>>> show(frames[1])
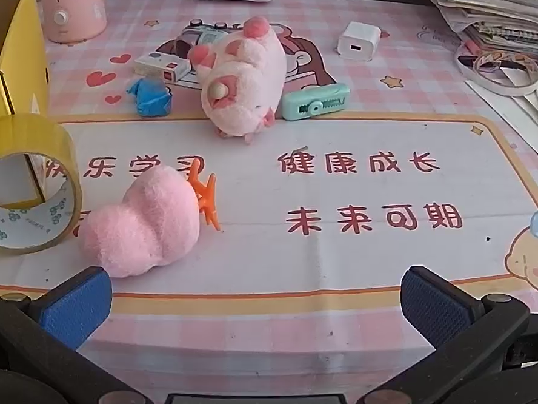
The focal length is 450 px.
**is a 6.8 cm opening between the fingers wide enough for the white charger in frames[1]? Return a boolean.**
True

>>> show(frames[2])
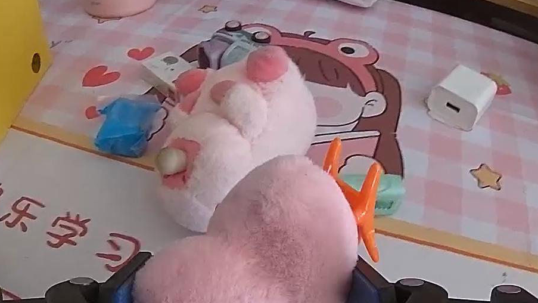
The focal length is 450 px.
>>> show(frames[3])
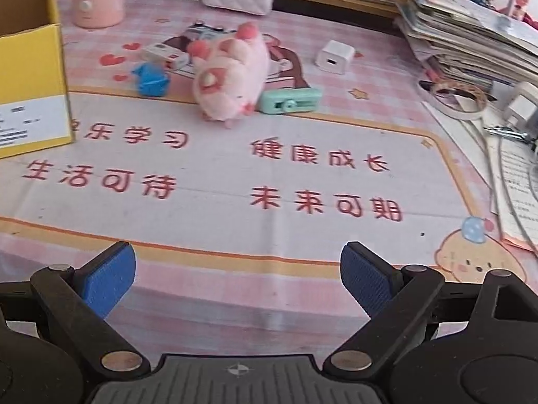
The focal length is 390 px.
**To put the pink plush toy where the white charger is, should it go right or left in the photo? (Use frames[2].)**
Right

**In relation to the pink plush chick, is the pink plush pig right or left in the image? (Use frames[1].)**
Right

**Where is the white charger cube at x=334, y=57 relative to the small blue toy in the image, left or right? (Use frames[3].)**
Right

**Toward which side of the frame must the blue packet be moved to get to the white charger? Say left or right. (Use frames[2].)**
Right

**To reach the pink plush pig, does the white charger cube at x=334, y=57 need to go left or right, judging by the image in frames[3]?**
Left

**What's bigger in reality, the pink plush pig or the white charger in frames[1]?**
The pink plush pig

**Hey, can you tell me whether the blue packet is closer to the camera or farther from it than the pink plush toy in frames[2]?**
Farther

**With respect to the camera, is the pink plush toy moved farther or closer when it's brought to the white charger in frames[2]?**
Farther

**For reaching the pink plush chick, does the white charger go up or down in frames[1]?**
Down

